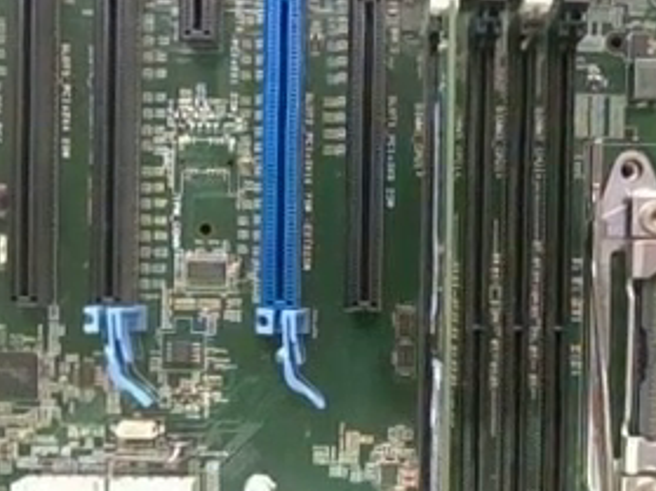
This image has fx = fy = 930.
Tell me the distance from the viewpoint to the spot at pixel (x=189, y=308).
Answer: 9.3 in
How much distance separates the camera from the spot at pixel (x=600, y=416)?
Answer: 8.9 in
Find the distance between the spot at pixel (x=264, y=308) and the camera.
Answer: 8.8 in
